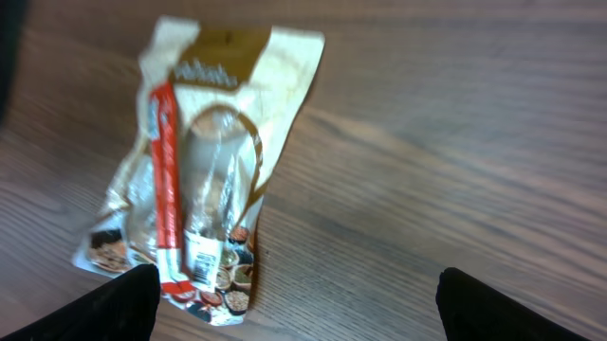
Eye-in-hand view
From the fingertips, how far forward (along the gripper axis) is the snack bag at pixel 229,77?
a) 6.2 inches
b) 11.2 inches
a
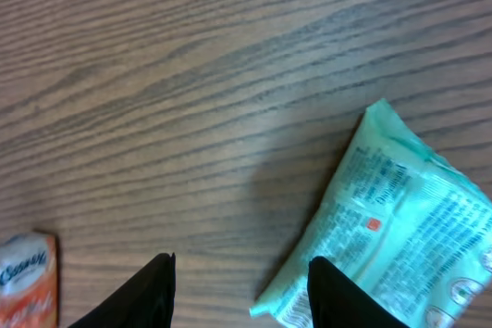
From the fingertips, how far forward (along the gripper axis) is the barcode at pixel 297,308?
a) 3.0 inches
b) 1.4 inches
b
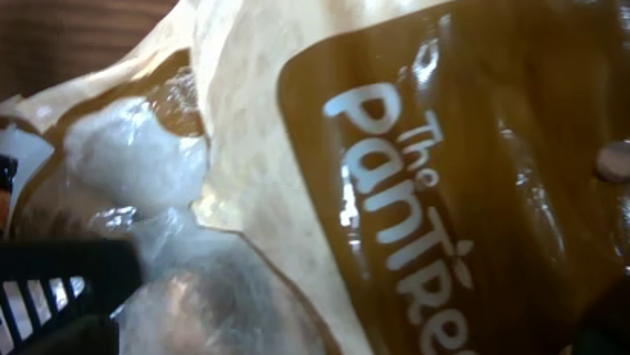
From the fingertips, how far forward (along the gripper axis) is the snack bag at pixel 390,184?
0.7 inches
